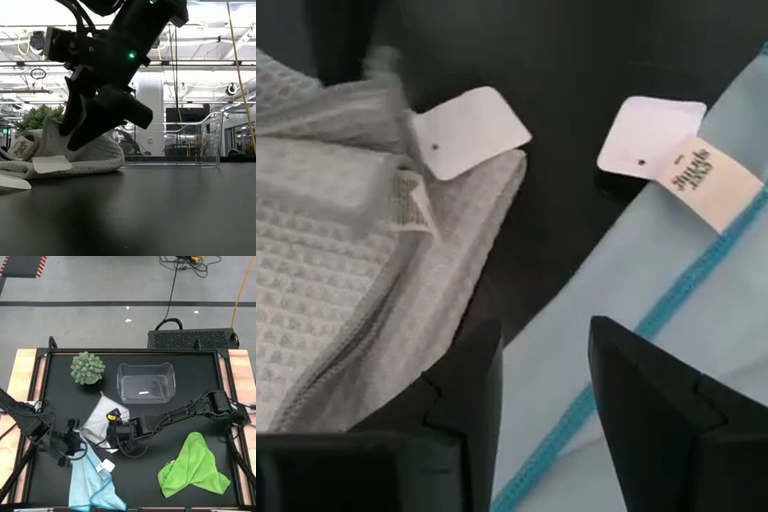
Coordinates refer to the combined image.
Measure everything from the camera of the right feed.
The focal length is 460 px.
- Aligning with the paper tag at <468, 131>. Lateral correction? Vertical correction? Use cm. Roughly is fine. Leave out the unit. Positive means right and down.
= [-3, -4]
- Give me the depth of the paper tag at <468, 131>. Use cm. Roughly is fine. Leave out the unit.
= 21
